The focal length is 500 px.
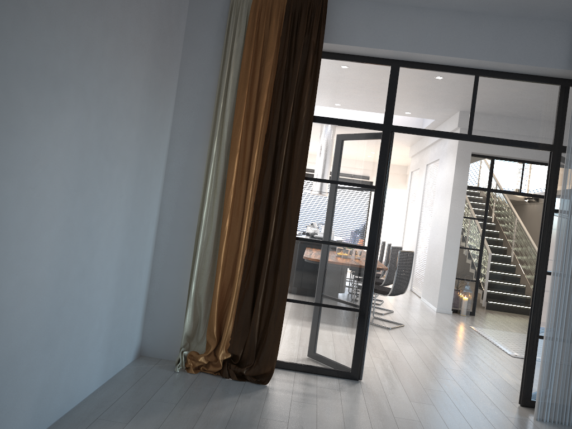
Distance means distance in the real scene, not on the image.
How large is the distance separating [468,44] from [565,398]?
2.82 m

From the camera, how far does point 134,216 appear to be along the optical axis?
350cm

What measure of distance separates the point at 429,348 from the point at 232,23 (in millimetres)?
4042

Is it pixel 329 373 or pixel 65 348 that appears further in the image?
pixel 329 373

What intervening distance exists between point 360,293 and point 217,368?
130 cm

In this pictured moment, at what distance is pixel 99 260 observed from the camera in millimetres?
3018

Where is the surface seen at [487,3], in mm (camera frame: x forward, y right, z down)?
(3739, 1520, -1498)

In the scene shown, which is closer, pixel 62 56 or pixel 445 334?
pixel 62 56

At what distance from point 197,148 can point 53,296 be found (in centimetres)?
183

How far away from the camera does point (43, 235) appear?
2354 millimetres

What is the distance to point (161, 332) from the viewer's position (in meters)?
4.01

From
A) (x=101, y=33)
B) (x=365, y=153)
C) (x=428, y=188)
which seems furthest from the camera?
(x=428, y=188)

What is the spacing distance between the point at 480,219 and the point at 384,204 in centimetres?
489

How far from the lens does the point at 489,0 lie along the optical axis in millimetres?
3690

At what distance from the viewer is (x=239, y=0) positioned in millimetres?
4027

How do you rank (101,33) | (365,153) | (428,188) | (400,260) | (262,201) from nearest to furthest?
(101,33)
(262,201)
(365,153)
(400,260)
(428,188)

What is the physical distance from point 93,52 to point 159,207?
5.39 feet

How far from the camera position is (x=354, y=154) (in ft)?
13.7

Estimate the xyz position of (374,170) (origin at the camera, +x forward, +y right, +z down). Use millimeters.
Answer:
(4156, 743, -259)

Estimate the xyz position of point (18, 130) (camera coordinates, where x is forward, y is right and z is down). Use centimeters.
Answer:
(206, -111, -30)

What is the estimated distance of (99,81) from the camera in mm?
2712

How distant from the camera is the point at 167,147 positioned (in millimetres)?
4027

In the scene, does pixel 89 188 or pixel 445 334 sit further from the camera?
pixel 445 334
